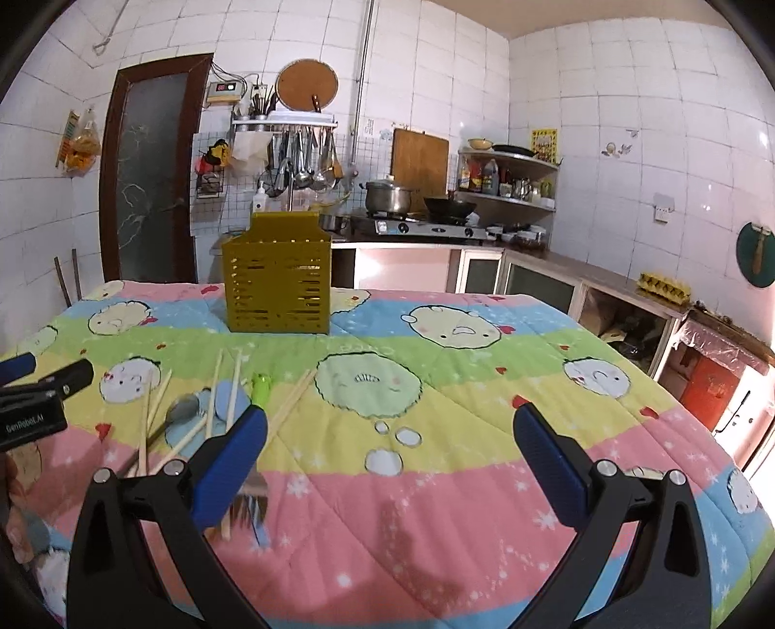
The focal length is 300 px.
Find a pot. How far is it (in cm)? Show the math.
Position in the image: (386, 195)
Edge pixels: (366, 193), (410, 195)
Size in pixels = sqrt((410 - 366)^2 + (195 - 193)^2) = 44 px
Real size ≈ 22.6 cm
Distance = focal length * real size / size in pixels = 300 * 22.6 / 44 = 154.1 cm
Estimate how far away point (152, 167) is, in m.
1.10
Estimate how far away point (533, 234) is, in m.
1.80
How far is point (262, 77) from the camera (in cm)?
116.2
